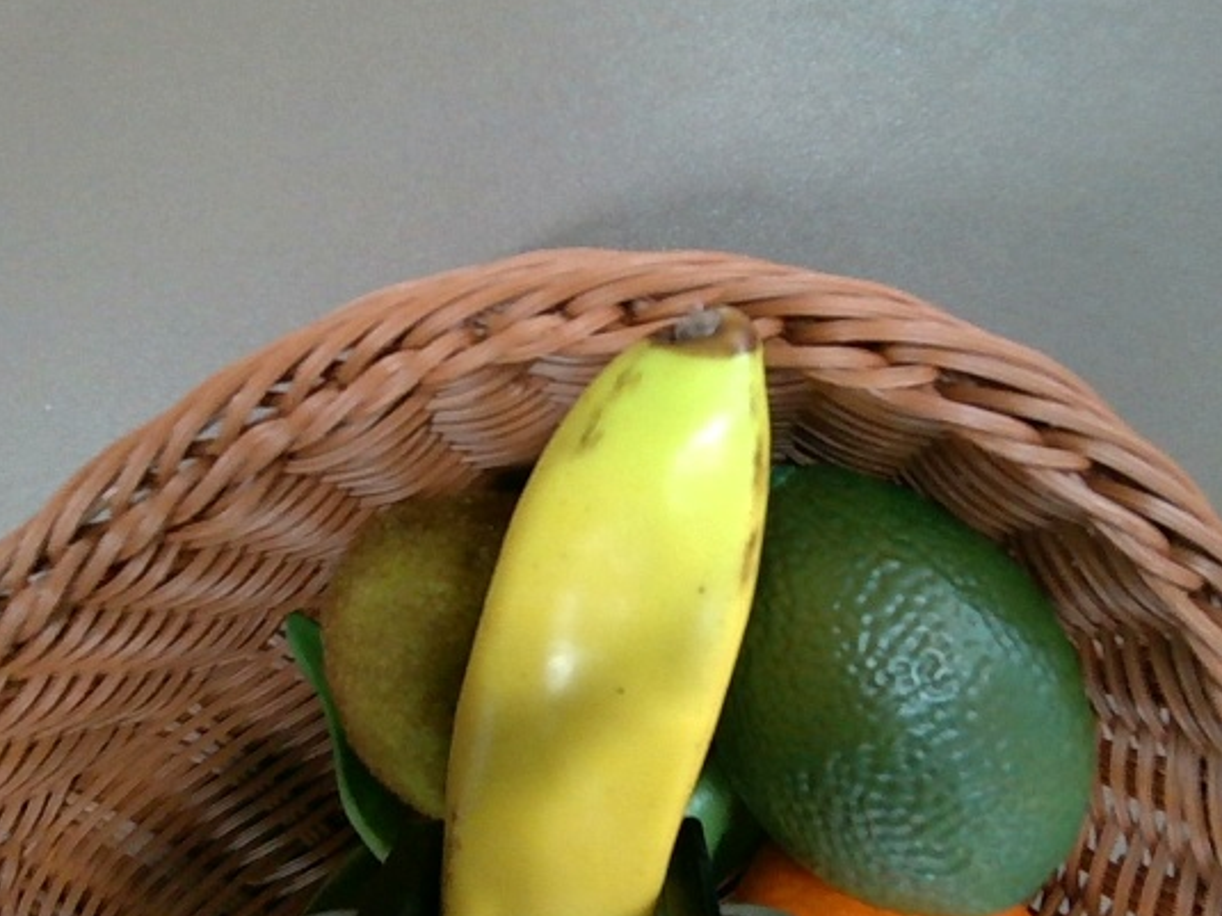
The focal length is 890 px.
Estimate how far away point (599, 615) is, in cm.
11.6
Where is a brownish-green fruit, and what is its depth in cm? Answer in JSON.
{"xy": [398, 654], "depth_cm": 14.8}
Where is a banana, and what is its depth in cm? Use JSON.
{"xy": [604, 679], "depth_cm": 11.8}
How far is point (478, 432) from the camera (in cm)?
14.4
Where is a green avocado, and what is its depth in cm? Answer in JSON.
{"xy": [910, 697], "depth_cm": 13.8}
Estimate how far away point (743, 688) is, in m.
0.15
